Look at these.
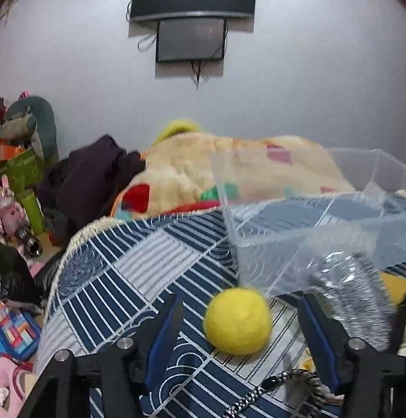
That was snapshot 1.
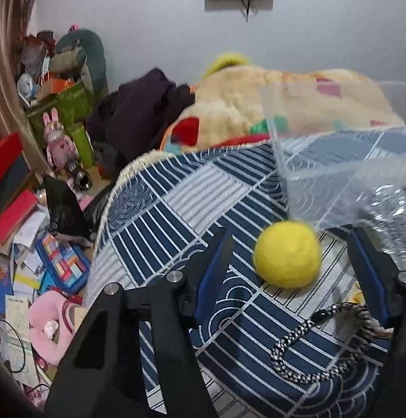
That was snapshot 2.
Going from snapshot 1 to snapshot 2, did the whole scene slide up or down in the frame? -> Up
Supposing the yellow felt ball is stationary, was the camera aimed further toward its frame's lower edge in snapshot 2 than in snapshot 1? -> Yes
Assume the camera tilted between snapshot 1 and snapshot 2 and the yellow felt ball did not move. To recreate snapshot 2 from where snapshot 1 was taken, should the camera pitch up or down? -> Down
